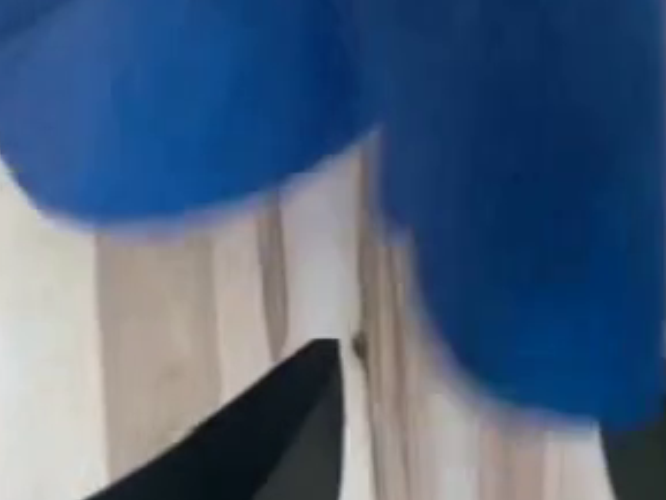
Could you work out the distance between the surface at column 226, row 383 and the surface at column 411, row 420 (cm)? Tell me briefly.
~6.4 cm
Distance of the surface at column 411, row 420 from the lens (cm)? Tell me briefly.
Somewhere near 24.8 cm.
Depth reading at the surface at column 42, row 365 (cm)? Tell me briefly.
Roughly 27.0 cm.
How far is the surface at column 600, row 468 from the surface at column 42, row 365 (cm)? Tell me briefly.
Approximately 19.3 cm.
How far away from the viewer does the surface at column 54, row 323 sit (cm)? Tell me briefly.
27.0 cm from the camera.
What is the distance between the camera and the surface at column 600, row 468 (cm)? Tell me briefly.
23.6 cm.
